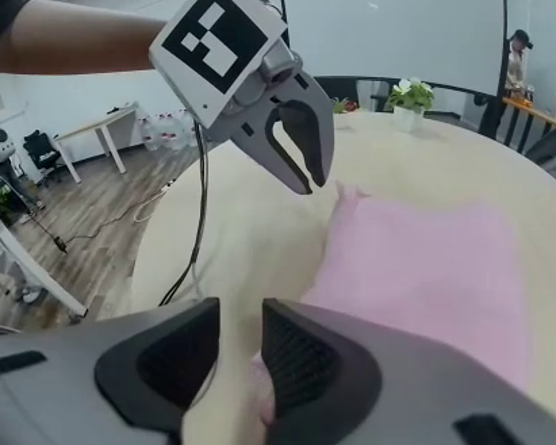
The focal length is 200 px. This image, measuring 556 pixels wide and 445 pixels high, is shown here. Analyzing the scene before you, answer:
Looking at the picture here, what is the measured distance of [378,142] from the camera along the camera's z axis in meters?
0.460

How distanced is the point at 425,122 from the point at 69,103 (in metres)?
4.479

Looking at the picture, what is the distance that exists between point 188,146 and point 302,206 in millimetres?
2859

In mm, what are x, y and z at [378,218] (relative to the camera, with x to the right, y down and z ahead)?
(126, -3, 251)

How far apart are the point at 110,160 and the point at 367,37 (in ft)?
12.260

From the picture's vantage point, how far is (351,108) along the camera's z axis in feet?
4.399

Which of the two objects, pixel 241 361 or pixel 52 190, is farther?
pixel 52 190

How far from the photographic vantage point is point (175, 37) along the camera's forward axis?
0.082 metres

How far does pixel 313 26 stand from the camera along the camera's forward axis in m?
0.800

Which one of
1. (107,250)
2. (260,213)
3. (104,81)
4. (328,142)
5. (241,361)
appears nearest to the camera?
(241,361)

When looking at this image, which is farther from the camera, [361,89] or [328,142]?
[361,89]

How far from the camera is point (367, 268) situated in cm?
20.5

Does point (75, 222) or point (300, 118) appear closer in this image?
point (300, 118)

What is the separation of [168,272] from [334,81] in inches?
67.12

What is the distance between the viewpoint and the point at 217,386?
0.132 metres

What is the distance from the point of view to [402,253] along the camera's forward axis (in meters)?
0.214

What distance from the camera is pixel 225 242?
0.251m

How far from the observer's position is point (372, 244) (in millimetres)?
227

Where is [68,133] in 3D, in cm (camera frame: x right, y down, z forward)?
(-262.7, -109.5, 160.8)

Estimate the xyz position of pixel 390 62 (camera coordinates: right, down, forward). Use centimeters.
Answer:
(61.3, -78.8, 82.5)

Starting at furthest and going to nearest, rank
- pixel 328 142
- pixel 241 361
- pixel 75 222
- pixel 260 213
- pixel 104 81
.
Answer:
1. pixel 104 81
2. pixel 75 222
3. pixel 260 213
4. pixel 328 142
5. pixel 241 361

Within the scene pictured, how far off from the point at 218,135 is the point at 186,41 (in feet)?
0.262

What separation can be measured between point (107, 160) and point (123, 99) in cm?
108.6
